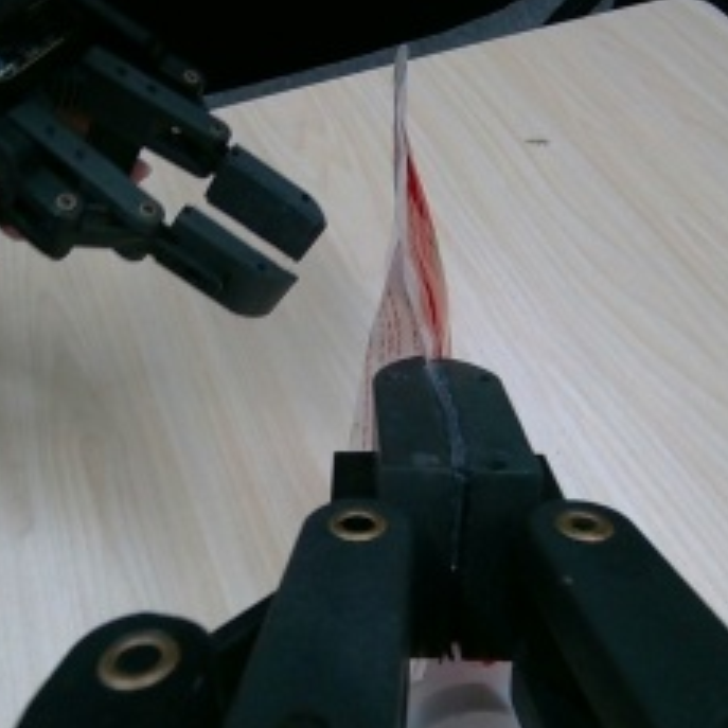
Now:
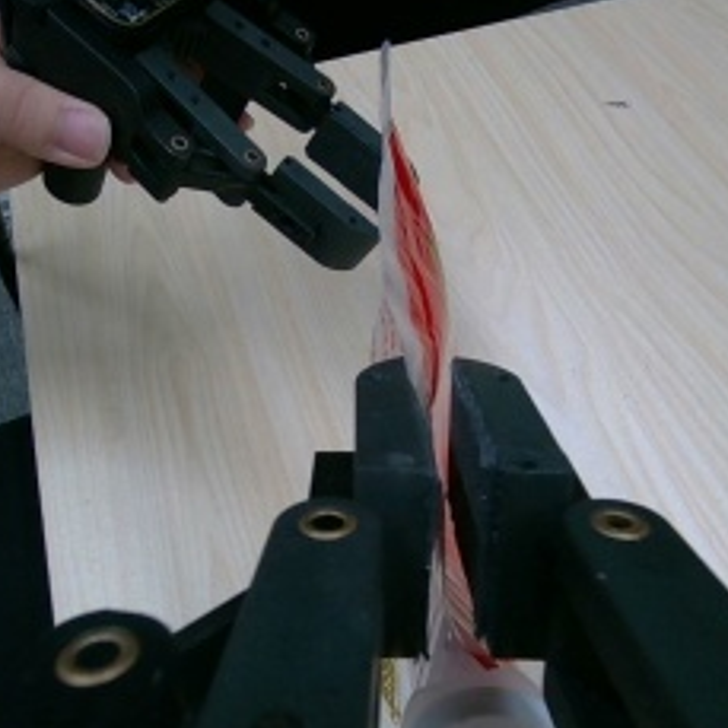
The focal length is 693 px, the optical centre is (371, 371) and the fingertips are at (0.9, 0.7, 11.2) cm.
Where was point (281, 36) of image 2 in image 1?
[168, 80]
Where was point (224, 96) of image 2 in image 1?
[112, 147]
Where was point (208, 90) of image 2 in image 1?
[94, 143]
